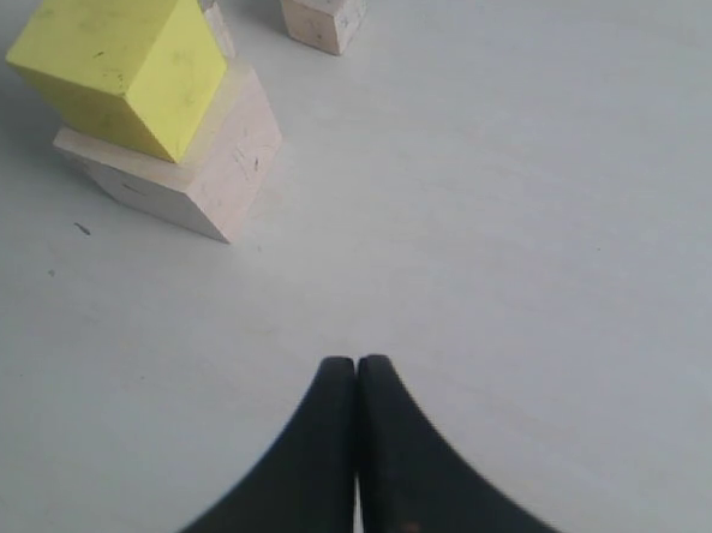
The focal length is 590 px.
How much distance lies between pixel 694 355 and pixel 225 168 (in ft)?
0.883

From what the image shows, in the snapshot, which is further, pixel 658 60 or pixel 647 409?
pixel 658 60

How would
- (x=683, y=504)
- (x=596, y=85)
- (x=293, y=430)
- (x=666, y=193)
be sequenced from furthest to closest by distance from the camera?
(x=596, y=85) → (x=666, y=193) → (x=683, y=504) → (x=293, y=430)

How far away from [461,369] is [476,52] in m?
0.210

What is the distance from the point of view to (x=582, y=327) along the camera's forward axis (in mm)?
330

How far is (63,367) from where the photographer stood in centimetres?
35.1

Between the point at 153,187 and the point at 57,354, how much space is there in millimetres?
126

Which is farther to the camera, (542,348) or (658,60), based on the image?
(658,60)

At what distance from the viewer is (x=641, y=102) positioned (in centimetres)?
36.9

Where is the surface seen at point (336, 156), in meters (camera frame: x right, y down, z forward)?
(-0.012, -0.071, 0.376)

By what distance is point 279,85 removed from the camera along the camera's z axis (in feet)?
1.302

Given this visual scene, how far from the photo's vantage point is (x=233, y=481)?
1.059 feet

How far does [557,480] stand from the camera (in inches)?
12.15

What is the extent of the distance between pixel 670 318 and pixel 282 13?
1.039 feet

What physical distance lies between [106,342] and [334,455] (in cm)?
30.9

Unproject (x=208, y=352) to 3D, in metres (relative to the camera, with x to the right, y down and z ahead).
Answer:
(-0.085, 0.050, 0.345)

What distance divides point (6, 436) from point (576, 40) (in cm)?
42.4

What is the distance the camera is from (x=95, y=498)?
0.327 m

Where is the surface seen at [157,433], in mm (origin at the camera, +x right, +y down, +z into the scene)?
(-110, 93, 334)

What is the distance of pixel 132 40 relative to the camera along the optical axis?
242mm

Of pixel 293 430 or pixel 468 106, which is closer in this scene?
pixel 293 430

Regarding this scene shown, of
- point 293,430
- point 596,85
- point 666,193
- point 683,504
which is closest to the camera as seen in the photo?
point 293,430

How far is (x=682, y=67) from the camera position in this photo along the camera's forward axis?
0.373 metres
